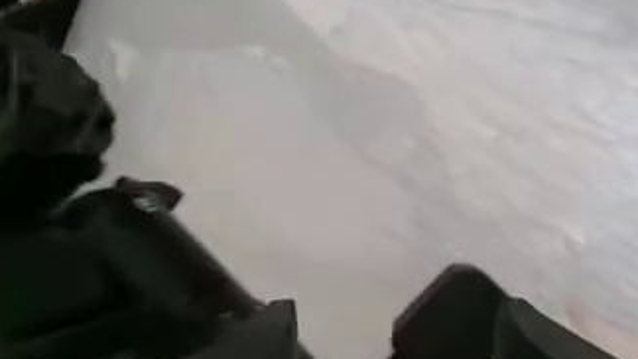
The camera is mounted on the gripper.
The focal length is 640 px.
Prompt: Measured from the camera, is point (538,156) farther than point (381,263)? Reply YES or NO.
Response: NO

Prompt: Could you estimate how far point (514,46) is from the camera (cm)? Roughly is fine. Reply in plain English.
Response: It's roughly 33 cm from the lens.

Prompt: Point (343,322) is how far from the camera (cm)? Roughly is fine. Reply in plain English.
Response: The camera is 38 cm from point (343,322).

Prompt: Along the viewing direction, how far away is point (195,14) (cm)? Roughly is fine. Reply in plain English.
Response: About 55 cm.

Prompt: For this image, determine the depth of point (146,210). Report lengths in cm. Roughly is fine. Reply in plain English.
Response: Roughly 22 cm from the viewpoint.

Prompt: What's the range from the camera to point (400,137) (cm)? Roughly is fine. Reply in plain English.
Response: That's 38 cm.

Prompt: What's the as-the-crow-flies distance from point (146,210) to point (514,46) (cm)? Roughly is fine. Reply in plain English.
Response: Around 21 cm.

